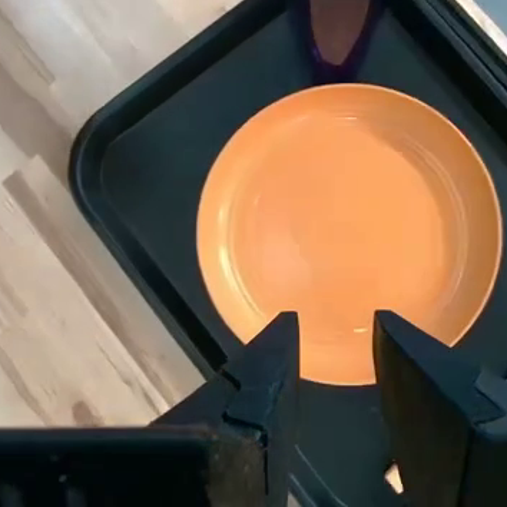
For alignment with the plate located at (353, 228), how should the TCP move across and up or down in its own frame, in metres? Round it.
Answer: Right: 0.04 m, down: 0.07 m.
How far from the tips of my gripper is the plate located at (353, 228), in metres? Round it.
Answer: 0.31 m.
